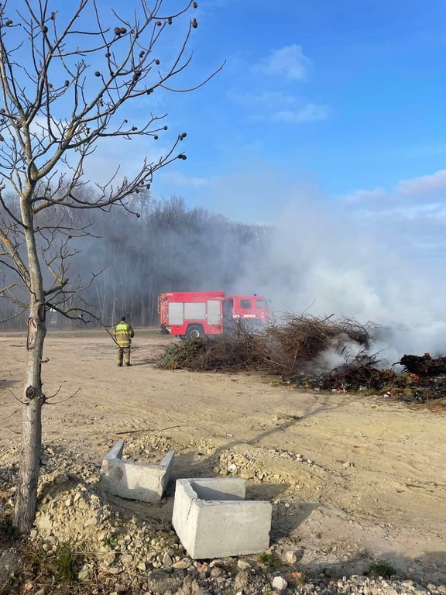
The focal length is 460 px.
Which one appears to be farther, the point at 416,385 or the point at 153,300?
the point at 153,300

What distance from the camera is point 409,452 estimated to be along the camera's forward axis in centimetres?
595

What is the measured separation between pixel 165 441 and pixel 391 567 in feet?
10.9

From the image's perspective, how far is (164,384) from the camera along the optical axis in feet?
34.8

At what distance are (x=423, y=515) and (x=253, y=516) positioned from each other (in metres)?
1.84

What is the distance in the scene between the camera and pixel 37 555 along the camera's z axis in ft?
10.4

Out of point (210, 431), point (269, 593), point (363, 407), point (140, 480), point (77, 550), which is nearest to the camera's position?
point (269, 593)

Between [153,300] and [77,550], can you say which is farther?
[153,300]

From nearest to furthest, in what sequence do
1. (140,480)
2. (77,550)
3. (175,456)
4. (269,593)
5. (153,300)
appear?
1. (269,593)
2. (77,550)
3. (140,480)
4. (175,456)
5. (153,300)

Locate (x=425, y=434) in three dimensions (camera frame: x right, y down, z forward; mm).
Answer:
(2993, 2020, 6777)

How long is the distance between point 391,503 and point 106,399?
5834 mm

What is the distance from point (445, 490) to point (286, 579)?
266 cm

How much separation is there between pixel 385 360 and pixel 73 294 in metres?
8.82

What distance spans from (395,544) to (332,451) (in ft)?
7.56

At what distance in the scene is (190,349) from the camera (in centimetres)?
1349

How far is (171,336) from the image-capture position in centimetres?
2556

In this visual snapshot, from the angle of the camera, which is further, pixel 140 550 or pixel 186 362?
pixel 186 362

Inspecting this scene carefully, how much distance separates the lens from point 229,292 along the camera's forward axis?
33156 mm

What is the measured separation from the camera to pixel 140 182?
132 inches

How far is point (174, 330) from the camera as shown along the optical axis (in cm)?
2177

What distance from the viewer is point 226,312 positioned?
21.2 metres

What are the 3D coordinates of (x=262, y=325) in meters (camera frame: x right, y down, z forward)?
(1.34, 0.97, 15.77)

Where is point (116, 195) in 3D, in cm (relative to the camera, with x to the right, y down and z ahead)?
(-78, -74, 335)
